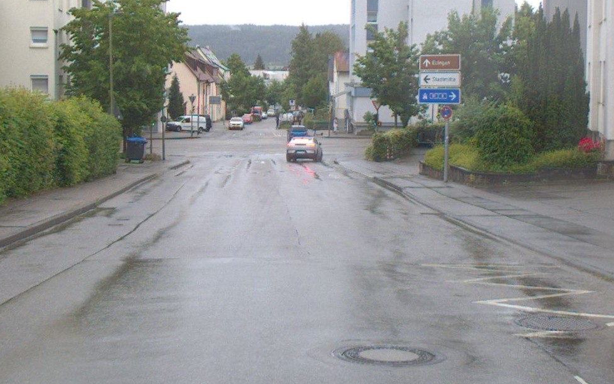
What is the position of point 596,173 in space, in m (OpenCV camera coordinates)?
(8.73, -0.54, 30.65)

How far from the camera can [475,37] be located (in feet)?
243

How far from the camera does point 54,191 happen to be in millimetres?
28375

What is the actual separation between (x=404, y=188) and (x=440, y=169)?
6.32m

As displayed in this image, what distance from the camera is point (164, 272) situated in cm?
1208

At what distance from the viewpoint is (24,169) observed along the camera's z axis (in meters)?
24.3

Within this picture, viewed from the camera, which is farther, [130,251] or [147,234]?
[147,234]

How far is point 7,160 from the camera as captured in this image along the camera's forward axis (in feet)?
71.7

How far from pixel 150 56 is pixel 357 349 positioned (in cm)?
5421

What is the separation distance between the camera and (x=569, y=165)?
31004 mm

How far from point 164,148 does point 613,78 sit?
3781cm

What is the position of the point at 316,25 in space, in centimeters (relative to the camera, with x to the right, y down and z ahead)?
(33, -543, 3435)

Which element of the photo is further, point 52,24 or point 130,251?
point 52,24

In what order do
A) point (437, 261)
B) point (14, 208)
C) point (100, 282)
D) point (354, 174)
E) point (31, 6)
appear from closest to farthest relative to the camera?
point (100, 282) < point (437, 261) < point (14, 208) < point (354, 174) < point (31, 6)

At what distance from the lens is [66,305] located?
959cm

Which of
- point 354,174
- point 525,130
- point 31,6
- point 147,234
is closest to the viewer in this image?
point 147,234

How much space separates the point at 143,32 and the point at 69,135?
29987mm

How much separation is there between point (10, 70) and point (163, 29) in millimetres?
9345

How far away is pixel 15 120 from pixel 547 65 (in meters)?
17.6

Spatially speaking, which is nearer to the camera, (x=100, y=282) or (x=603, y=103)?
(x=100, y=282)

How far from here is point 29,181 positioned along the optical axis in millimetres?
24812

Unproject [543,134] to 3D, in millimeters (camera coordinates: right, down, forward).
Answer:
(7755, -1802, 33283)

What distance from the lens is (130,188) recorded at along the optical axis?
31.4 meters
